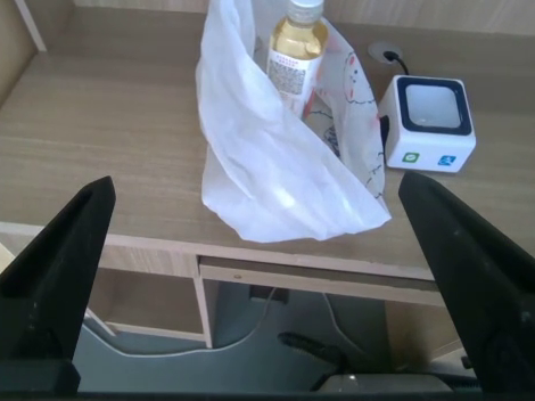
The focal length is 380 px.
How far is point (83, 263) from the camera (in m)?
0.105
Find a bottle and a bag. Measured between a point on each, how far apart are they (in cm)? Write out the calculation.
Bottle: pixel (297, 42), depth ≈ 41.8 cm
Bag: pixel (287, 191), depth ≈ 39.5 cm
Difference across the image ≈ 16.7 cm
Depth difference = 41.8 - 39.5 = 2.3 cm
Total distance = sqrt(difference across the image^2 + depth difference^2) = sqrt(16.7^2 + 2.3^2) = 16.9 cm
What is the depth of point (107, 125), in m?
0.535
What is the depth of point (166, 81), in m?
0.590
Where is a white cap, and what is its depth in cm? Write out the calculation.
Position in the image: (305, 8)
Edges: (288, 7), (322, 7)
Size in pixels = 322 - 288 = 34 px
True size ≈ 3.5 cm
Depth = focal length * true size / size in pixels = 380 * 3.5 / 34 = 39.1 cm
